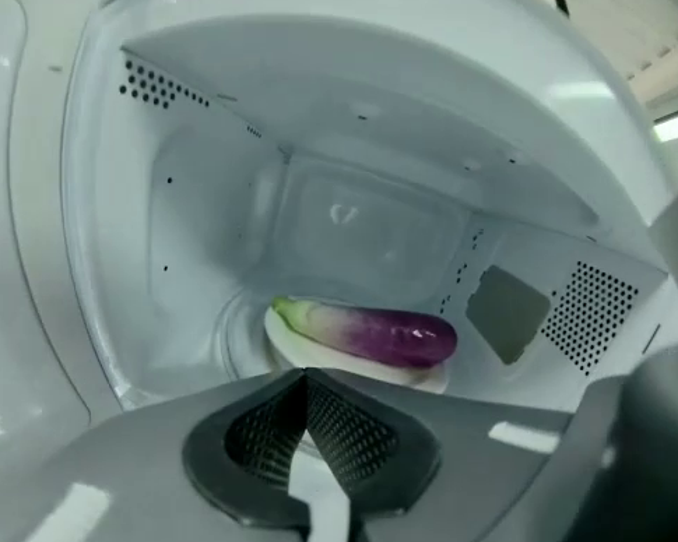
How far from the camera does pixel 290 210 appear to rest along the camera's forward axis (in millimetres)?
273

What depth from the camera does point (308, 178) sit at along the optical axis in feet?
0.847

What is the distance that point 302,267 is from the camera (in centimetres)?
29.7

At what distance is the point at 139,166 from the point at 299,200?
21.9 cm

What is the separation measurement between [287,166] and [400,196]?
15.0cm

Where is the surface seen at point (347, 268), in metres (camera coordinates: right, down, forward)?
(0.012, -0.003, 0.301)

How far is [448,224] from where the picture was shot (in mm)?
276

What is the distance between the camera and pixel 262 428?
0.068m

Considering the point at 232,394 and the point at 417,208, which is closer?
the point at 232,394

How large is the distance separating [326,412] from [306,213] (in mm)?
241

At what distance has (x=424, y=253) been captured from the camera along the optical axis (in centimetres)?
29.1

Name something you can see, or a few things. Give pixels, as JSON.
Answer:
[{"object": "purple eggplant", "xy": [379, 331]}, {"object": "white plate", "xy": [318, 352]}]

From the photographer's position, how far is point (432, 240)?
28.5cm

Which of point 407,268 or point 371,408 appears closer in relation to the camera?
point 371,408

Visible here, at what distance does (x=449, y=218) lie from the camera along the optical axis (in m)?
0.273

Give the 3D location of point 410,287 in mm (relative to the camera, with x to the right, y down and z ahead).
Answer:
(104, 23, 304)

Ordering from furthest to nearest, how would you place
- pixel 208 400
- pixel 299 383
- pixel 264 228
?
pixel 264 228
pixel 299 383
pixel 208 400

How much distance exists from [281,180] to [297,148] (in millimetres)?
51
